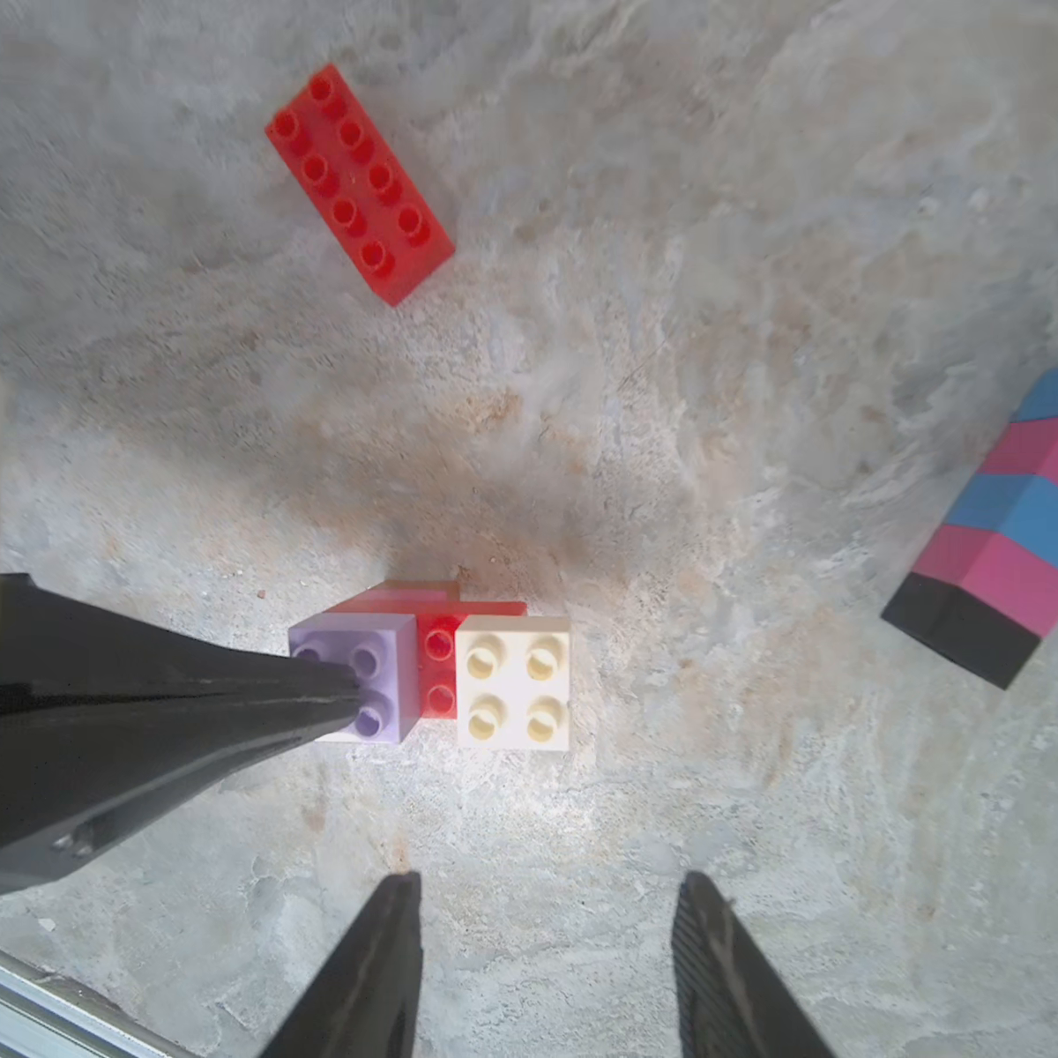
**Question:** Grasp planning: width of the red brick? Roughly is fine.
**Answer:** 3 cm.

